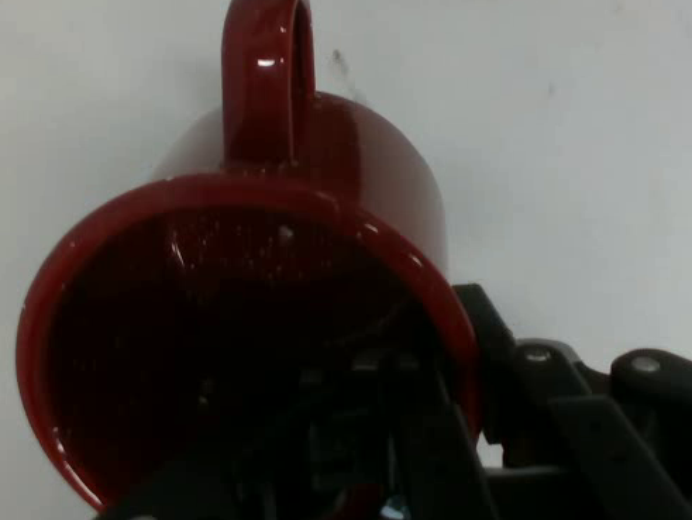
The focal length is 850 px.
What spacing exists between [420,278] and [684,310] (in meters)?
0.179

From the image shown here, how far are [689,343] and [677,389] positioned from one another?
16.8cm

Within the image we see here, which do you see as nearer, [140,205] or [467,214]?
[140,205]

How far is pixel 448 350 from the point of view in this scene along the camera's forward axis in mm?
160

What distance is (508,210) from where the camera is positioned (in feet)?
0.999

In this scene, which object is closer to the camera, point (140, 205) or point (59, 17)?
point (140, 205)

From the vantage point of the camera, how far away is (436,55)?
308 millimetres

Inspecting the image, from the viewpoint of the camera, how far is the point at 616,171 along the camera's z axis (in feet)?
0.991

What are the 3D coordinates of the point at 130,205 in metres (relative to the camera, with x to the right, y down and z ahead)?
(-0.038, -0.010, 0.149)

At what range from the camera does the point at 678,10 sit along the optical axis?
30.2cm

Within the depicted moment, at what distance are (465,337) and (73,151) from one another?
21.4 cm

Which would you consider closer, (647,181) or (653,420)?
(653,420)

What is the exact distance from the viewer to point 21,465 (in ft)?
1.099

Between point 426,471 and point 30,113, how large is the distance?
26.5 cm

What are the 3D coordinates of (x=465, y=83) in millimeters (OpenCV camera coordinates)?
(43, -63, 307)

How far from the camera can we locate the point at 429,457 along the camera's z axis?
114mm

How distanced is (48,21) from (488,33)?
0.166 metres

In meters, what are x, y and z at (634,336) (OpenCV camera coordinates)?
(0.099, 0.026, 0.299)

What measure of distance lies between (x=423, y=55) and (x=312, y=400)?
0.636ft

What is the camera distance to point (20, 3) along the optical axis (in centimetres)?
32.4

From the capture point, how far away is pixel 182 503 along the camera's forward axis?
0.114 m
